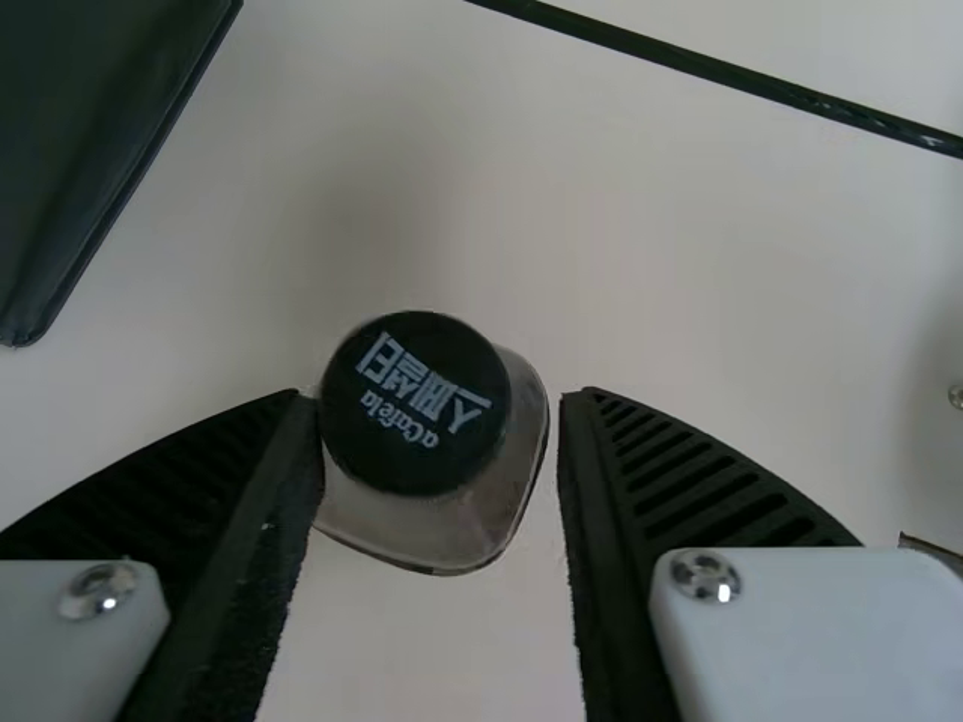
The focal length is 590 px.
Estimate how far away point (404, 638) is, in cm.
25.4
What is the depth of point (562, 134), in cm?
32.5
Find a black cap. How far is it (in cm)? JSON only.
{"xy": [416, 394], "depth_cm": 11.7}
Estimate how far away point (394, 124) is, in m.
0.321
